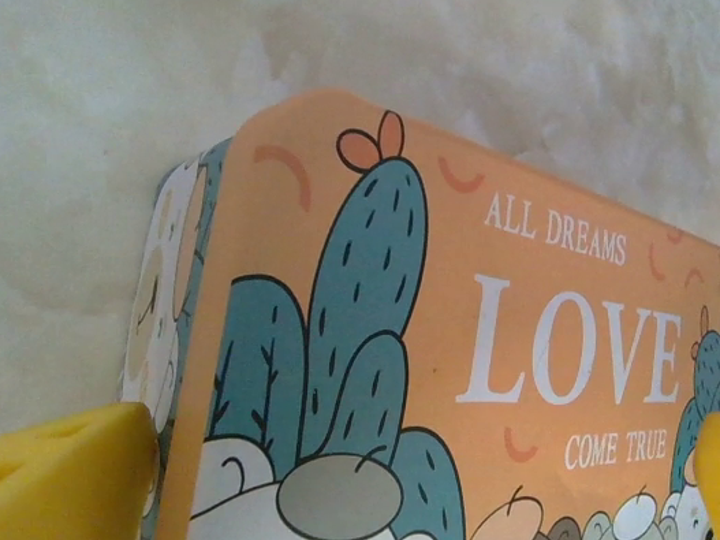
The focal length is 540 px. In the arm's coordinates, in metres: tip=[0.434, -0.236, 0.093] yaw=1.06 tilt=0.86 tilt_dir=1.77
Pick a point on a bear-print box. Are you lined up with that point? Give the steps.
Bear-print box: pixel (413, 352)
Going straight down, the gripper lands at: (428, 437)
Offset right in the image ≈ -0.004 m
Offset up in the image ≈ 0.015 m
Image right, in the arm's axes = (cos(yaw), sin(yaw)) = (cos(1.06), sin(1.06)) = (0.489, 0.872)
Image up, in the arm's axes = (-sin(yaw), cos(yaw)) = (-0.872, 0.489)
Move = offset right · image right + offset up · image up = -0.004 · (0.489, 0.872) + 0.015 · (-0.872, 0.489) = (-0.015, 0.004) m
New position = tip + move = (0.434, -0.236) + (-0.015, 0.004) = (0.419, -0.232) m
Length of the move = √((-0.015)² + 0.004²) = 0.016 m
Lined up (within 0.02 m)? 0.016 < 0.02, so yes
